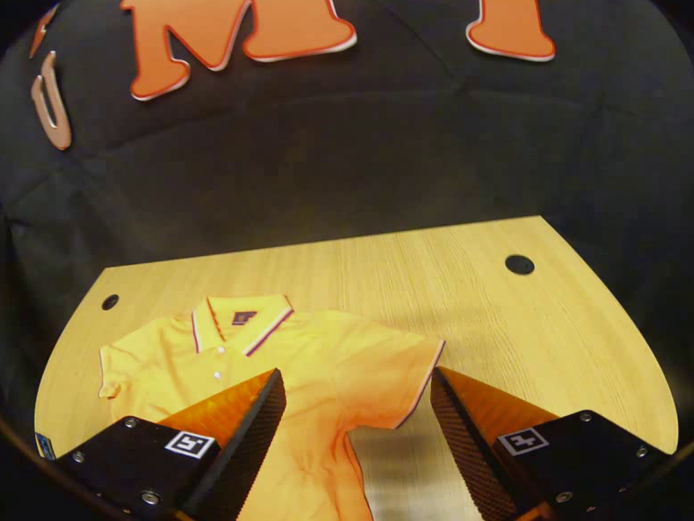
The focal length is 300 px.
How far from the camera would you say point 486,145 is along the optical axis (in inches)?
15.48

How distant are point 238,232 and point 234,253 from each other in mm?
65

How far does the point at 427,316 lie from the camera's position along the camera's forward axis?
379 millimetres

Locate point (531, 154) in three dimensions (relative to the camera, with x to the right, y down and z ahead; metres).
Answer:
(0.321, -0.205, 0.398)

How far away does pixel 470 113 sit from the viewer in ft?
1.152

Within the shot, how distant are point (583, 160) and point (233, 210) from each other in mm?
682

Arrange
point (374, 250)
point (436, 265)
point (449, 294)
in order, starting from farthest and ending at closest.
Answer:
point (374, 250)
point (436, 265)
point (449, 294)

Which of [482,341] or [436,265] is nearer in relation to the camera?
[482,341]

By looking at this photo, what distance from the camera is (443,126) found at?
37.1 cm

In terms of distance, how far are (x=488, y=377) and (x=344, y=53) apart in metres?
0.491

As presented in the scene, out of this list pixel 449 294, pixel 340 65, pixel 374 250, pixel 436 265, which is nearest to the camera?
pixel 340 65

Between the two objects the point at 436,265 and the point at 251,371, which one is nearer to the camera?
the point at 251,371

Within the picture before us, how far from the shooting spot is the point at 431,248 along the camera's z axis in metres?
0.501

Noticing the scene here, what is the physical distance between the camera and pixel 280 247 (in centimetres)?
55.8

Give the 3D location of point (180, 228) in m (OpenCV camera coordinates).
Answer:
(-0.333, -0.069, 0.509)

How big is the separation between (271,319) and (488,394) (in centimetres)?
33.8

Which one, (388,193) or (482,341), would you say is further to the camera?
(388,193)

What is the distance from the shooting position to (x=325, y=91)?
0.330 m

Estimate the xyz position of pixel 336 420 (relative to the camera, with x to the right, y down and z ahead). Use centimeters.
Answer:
(-1.2, 19.7, 26.9)

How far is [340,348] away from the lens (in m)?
0.353

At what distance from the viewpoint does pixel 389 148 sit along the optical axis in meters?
0.403

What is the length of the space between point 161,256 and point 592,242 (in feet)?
3.340

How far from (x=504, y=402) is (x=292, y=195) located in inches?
17.57
